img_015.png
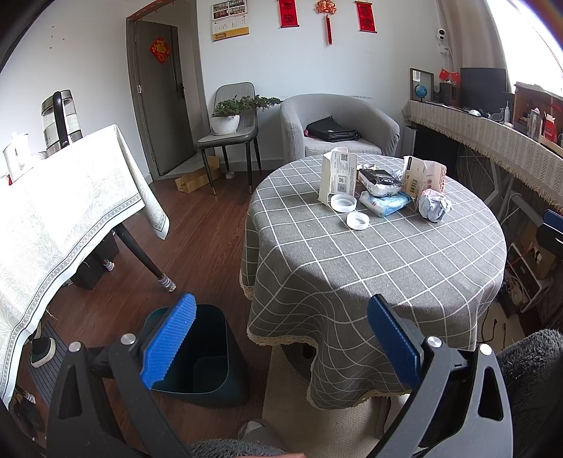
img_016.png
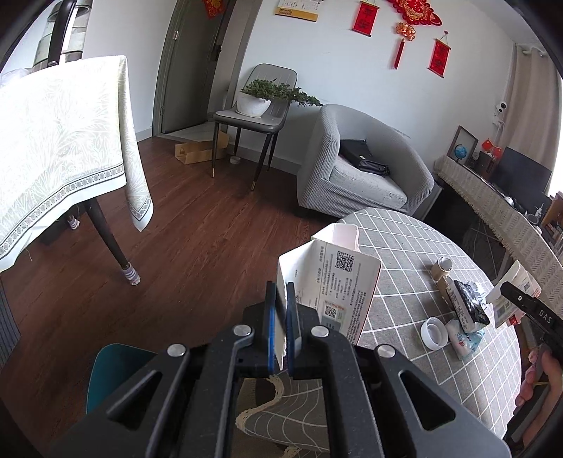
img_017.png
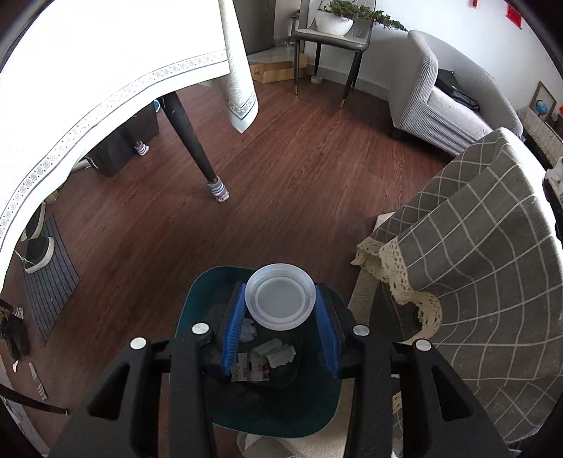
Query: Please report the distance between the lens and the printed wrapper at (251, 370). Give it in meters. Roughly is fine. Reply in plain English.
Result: The printed wrapper at (251, 370) lies at roughly 0.44 m from the camera.
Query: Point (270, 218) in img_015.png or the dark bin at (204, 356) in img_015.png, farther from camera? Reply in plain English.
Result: As for point (270, 218) in img_015.png and the dark bin at (204, 356) in img_015.png, the farther away is the dark bin at (204, 356) in img_015.png.
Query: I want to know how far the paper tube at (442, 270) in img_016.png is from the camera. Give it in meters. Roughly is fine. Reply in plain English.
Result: The photo places the paper tube at (442, 270) in img_016.png at a depth of 0.25 m.
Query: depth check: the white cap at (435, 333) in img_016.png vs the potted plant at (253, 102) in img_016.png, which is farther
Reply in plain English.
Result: Of the white cap at (435, 333) in img_016.png and the potted plant at (253, 102) in img_016.png, the one with the larger depth is the potted plant.
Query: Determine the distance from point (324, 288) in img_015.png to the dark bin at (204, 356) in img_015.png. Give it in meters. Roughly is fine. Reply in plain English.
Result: distance from point (324, 288) in img_015.png to the dark bin at (204, 356) in img_015.png is roughly 0.62 m
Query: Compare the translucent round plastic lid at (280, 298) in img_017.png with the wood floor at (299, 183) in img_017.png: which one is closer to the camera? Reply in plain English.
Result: Of the translucent round plastic lid at (280, 298) in img_017.png and the wood floor at (299, 183) in img_017.png, the camera is closer to the translucent round plastic lid.
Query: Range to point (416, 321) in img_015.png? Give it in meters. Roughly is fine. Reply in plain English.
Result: Along the camera's viewing axis, point (416, 321) in img_015.png is 0.17 m out.
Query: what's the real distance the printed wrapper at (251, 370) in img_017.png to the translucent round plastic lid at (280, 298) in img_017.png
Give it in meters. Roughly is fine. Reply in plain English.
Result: In the real scene, the printed wrapper at (251, 370) in img_017.png and the translucent round plastic lid at (280, 298) in img_017.png are separated by 0.44 m, point to point.
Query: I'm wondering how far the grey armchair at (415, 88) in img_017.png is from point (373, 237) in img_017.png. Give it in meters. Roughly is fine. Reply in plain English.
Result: The straight-line distance between point (373, 237) in img_017.png and the grey armchair at (415, 88) in img_017.png is 0.75 m.
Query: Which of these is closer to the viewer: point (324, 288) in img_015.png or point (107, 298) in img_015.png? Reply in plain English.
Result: Of point (107, 298) in img_015.png and point (324, 288) in img_015.png, the one nearer the lens is point (324, 288) in img_015.png.
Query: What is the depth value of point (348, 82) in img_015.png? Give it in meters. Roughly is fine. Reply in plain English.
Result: The photo places point (348, 82) in img_015.png at a depth of 1.36 m.
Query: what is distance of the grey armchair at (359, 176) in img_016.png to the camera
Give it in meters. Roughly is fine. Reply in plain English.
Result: In camera coordinates, the grey armchair at (359, 176) in img_016.png has a depth of 1.03 m.
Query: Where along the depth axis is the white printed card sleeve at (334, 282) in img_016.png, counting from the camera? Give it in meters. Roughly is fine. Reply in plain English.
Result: Measured from the camera, the white printed card sleeve at (334, 282) in img_016.png is 0.13 m away.
